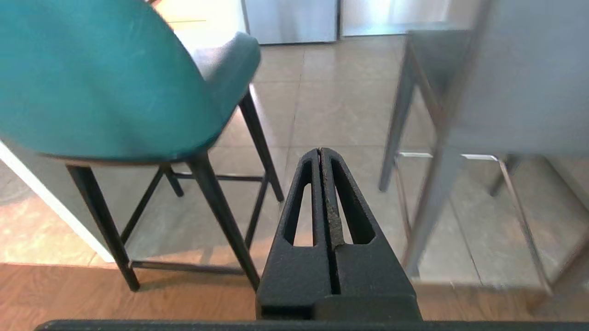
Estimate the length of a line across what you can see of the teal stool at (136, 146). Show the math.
Real size ~ 52.8 cm
Edges: (25, 146), (266, 146)
Size in pixels = 266 - 25 = 241 px
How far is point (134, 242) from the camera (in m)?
0.999
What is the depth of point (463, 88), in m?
0.385
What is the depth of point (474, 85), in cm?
37.5
